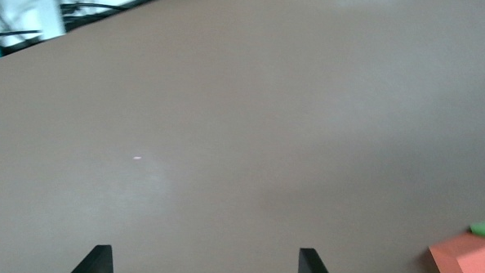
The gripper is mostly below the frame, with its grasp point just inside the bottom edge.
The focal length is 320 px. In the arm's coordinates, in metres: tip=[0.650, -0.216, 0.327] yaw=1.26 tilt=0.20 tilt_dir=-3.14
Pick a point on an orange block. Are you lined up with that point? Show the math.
Orange block: pixel (458, 255)
Where the gripper would land: (234, 205)
Offset right in the picture ≈ 0.301 m
Offset up in the picture ≈ -0.066 m
Picture right, in the arm's axes = (cos(yaw), sin(yaw)) = (cos(1.26), sin(1.26)) = (0.306, 0.952)
Picture up, in the arm's axes = (-sin(yaw), cos(yaw)) = (-0.952, 0.306)
Move = offset right × picture right + offset up × picture up = 0.301 × (0.306, 0.952) + (-0.066) × (-0.952, 0.306) = (0.155, 0.266) m
New position = tip + move = (0.650, -0.216) + (0.155, 0.266) = (0.805, 0.050) m
Length of the move = √(0.155² + 0.266²) = 0.308 m
Lined up (within 0.02 m)? 0.308 ≥ 0.02, so no
